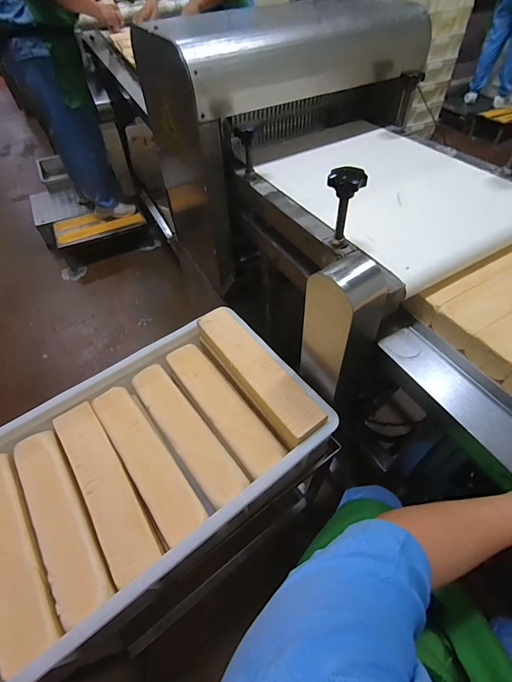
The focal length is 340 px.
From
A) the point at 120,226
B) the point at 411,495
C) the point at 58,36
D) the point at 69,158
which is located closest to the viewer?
the point at 411,495

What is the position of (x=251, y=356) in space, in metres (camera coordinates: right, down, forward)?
(-0.010, 0.033, 0.715)

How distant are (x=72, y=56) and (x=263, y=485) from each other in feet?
6.770

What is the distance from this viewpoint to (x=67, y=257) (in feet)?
7.159

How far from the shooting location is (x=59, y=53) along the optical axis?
4.992 ft

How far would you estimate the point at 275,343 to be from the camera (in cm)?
107.4

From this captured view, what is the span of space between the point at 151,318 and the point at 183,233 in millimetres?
751

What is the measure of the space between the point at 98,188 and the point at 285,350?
5.455 ft

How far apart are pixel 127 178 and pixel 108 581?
2.429 m

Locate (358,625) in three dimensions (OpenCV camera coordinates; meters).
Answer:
(0.059, 0.163, 0.193)

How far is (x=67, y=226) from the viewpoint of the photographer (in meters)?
2.116

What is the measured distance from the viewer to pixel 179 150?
38.94 inches

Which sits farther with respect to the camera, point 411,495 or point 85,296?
point 85,296

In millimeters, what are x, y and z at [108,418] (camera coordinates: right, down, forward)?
(-304, 160, 694)

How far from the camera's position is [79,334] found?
1.785 meters

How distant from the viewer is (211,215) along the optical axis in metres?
0.945

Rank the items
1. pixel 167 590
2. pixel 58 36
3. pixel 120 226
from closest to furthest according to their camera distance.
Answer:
pixel 167 590
pixel 58 36
pixel 120 226

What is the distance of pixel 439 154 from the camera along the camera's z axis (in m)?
0.855

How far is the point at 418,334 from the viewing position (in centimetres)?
60.5

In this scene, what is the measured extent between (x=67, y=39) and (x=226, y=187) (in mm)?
1421

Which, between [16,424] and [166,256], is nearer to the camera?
[16,424]

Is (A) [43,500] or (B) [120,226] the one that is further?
(B) [120,226]

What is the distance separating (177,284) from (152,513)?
4.960 feet
